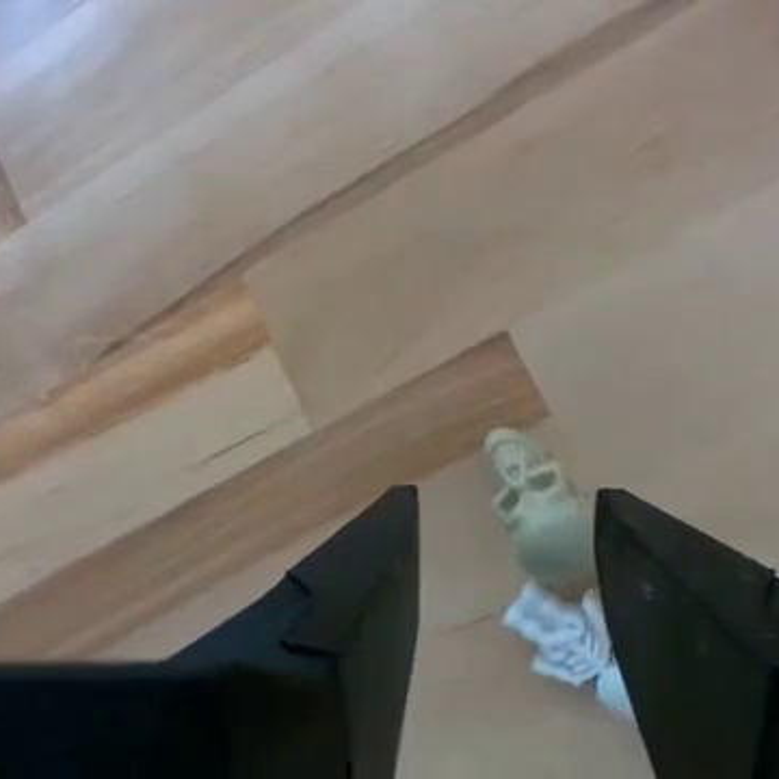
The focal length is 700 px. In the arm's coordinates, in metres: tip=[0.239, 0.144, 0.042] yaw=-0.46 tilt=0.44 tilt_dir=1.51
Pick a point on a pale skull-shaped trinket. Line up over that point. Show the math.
Pale skull-shaped trinket: pixel (542, 516)
Going straight down, the gripper lands at: (529, 496)
Gap right in the picture ≈ 0.003 m
Gap up in the picture ≈ -0.004 m
Picture right, in the arm's axes = (cos(yaw), sin(yaw)) = (cos(-0.46), sin(-0.46)) = (0.896, -0.444)
Picture up, in the arm's axes = (-sin(yaw), cos(yaw)) = (0.444, 0.896)
Move = gap right * picture right + gap up * picture up = 0.003 * (0.896, -0.444) + (-0.004) * (0.444, 0.896) = (0.001, -0.005) m
New position = tip + move = (0.239, 0.144) + (0.001, -0.005) = (0.240, 0.139) m
Distance to move = sqrt(0.001^2 + (-0.005)^2) = 0.005 m
Lined up before the move (within 0.02 m)? 0.005 < 0.02, so yes
